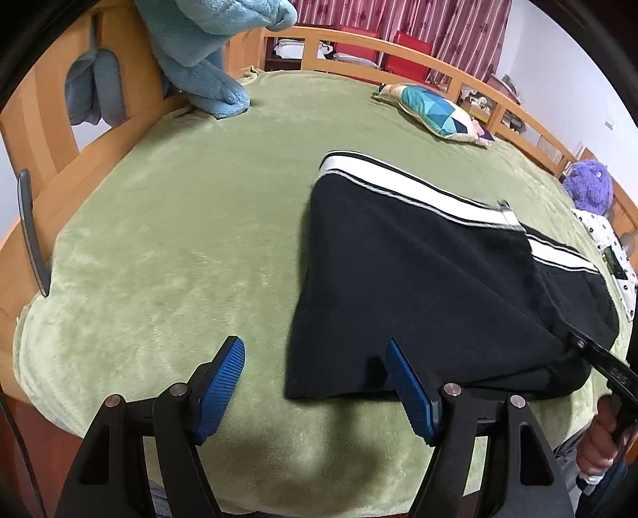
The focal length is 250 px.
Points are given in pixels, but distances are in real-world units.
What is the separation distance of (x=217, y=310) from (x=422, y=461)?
0.615 ft

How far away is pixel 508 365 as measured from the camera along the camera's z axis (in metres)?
0.138

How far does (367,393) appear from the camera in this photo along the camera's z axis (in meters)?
0.149

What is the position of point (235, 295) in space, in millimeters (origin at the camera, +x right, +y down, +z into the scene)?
(-62, 15, 180)

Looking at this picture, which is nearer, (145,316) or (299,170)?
(145,316)

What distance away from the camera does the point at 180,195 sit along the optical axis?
0.239 m

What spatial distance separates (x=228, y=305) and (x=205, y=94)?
18.57 inches

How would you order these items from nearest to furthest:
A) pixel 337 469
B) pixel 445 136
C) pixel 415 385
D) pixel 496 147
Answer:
1. pixel 415 385
2. pixel 337 469
3. pixel 445 136
4. pixel 496 147

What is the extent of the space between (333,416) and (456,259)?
0.541 feet

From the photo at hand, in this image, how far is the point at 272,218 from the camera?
23.8 cm

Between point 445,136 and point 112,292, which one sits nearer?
point 112,292

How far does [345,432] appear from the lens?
0.131 metres

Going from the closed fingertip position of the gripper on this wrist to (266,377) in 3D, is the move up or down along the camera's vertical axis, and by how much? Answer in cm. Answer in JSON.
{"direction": "down", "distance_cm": 3.0}

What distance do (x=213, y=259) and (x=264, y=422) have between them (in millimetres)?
136

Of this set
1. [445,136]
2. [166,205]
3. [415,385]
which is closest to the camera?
[415,385]

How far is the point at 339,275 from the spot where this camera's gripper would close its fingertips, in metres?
0.050

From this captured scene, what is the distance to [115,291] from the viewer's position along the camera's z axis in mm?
153

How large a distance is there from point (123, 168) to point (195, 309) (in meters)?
0.289

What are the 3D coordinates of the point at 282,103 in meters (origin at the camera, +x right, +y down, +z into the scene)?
(-0.085, -0.427, 0.494)

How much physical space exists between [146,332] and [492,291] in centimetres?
28.4

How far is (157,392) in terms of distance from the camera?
12.0 centimetres

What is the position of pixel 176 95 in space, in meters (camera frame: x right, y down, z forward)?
(-0.313, -0.403, 0.366)

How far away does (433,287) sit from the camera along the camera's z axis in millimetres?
172

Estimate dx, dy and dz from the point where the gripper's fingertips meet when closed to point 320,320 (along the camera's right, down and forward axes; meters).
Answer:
(0.003, -0.008, 0.018)

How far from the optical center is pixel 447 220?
220 mm

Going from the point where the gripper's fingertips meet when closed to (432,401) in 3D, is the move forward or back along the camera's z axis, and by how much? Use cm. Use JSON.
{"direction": "back", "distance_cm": 6.4}

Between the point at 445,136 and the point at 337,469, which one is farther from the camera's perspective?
the point at 445,136
